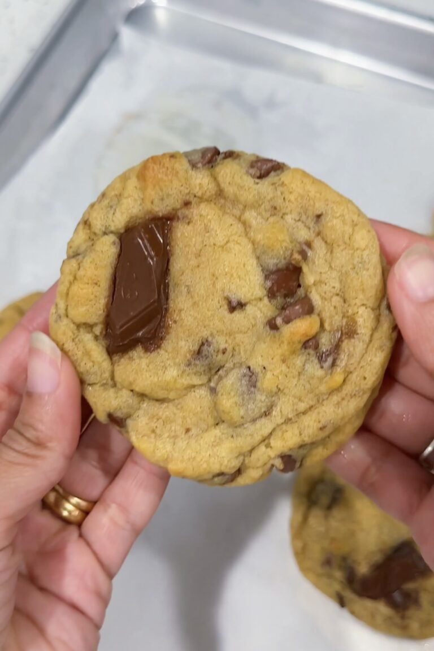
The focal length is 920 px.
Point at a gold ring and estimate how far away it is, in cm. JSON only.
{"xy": [68, 506], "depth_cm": 29.5}
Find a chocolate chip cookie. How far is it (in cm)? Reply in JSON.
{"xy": [225, 313], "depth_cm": 23.3}
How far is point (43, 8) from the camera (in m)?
0.394
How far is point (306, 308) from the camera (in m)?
0.231
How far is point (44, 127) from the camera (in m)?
0.391
